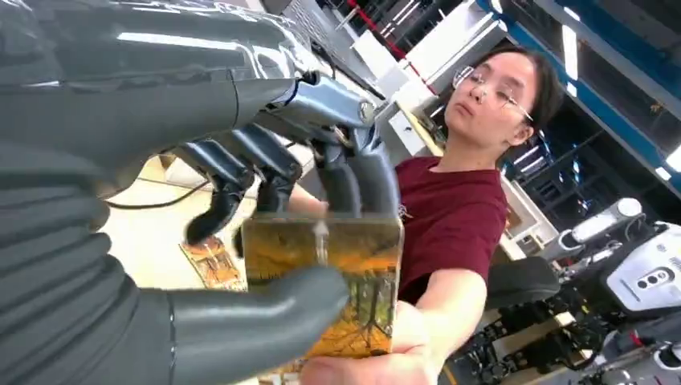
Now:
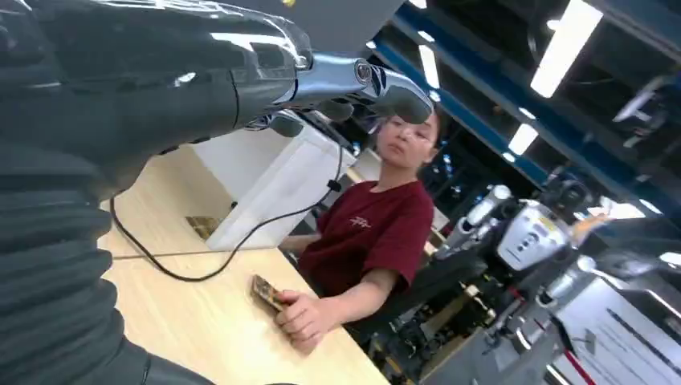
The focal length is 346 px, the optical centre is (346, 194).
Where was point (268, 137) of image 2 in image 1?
hidden
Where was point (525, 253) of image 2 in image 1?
[649, 292]
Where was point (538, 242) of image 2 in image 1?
[672, 281]
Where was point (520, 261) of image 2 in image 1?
[639, 299]
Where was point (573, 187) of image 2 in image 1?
out of view
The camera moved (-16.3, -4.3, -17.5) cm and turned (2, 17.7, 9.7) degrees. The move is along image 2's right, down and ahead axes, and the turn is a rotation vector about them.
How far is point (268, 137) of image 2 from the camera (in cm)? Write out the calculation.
Match in image 1: hidden, so can't triangulate
Estimated depth ≈ 76.7 cm
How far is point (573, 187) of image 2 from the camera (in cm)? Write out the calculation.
Match in image 1: out of view, so can't triangulate
Estimated depth ≈ 176.3 cm
